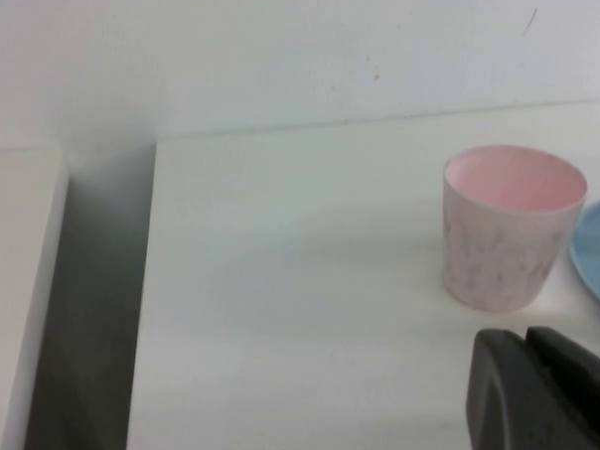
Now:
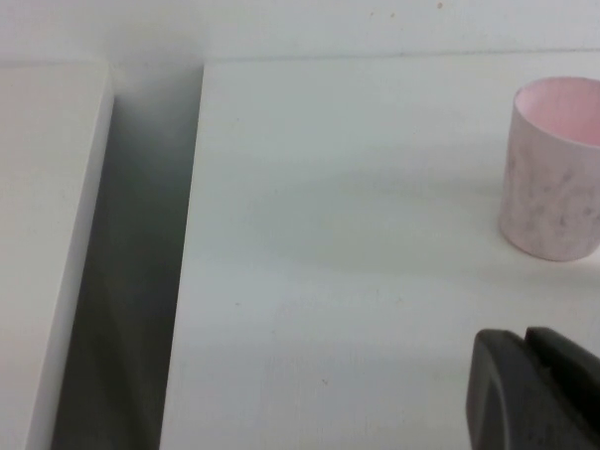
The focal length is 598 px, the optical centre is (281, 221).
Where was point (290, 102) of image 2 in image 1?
[241, 174]
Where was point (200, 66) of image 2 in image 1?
[152, 143]
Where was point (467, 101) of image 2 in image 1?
[406, 163]
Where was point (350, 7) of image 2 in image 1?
[291, 81]
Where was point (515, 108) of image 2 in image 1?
[445, 180]
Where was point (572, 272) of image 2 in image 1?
[513, 324]
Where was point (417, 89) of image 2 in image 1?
[360, 154]
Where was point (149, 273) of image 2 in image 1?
[110, 346]
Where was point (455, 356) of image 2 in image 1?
[412, 415]
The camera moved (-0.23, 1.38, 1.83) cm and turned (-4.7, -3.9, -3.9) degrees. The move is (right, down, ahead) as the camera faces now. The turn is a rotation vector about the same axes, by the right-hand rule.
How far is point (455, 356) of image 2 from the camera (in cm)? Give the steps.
Same point in image 1: (412, 415)
Lens distortion: small
With the camera's turn undone = (412, 415) rotated by (4.7, 3.9, 3.9) degrees = (440, 374)
Parallax in y = 374 - 356 = 18 px
Pixels from centre = 374 - 221 = 153 px
Depth = (focal length * move down - pixels from centre * move ahead) / parallax = (598 * 1.38 - 153 * 1.83) / 18 = (825.24 - 279.99) / 18 = 545.25 / 18 = 30.3 cm
